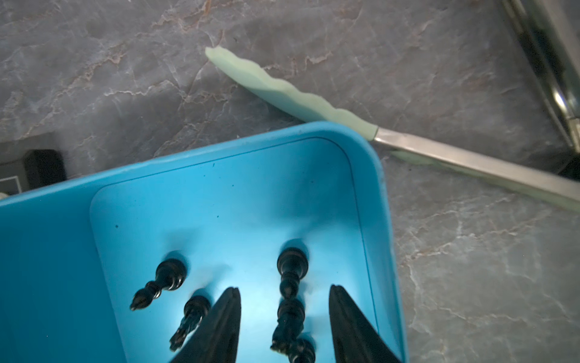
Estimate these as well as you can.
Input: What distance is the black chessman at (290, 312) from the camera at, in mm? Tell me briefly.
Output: 125 millimeters or so.
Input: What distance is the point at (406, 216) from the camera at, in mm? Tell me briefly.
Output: 123 millimeters or so.
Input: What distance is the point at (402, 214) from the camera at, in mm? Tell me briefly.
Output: 123 millimeters or so.
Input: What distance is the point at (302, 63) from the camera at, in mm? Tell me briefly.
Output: 122 millimeters or so.
